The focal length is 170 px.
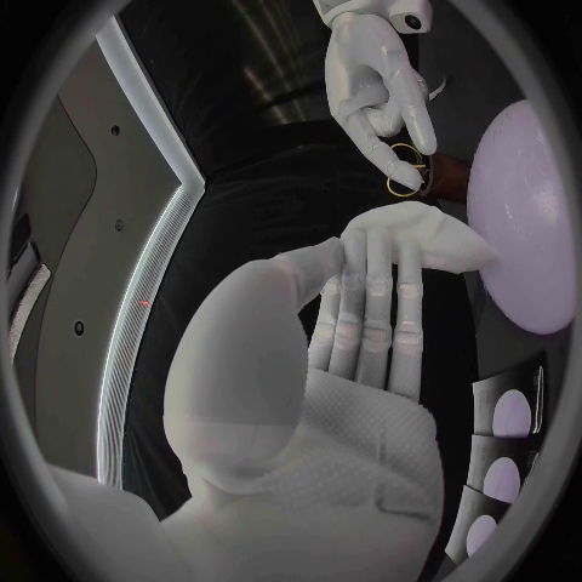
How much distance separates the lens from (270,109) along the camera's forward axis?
859mm

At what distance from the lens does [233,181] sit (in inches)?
49.44

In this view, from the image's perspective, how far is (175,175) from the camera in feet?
3.57

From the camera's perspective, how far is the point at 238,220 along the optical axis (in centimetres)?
103.6

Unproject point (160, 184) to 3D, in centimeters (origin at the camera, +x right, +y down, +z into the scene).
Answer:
(-109.1, -71.4, 98.4)

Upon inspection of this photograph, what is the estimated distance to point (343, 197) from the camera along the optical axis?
2.642ft

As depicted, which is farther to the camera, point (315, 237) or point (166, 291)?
point (166, 291)

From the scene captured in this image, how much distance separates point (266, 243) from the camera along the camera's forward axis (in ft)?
2.88

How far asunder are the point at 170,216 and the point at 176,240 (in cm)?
18.4

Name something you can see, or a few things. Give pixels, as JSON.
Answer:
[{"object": "brown holder", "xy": [449, 181]}, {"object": "balloon", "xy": [529, 218]}]

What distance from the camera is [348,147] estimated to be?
0.93 m

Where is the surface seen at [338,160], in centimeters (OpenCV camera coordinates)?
(30.0, -68.8, 91.3)

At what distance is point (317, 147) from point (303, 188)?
377 mm

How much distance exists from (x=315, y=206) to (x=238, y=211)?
22.20 inches

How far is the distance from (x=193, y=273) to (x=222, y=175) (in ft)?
2.93

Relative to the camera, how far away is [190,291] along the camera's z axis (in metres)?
0.97
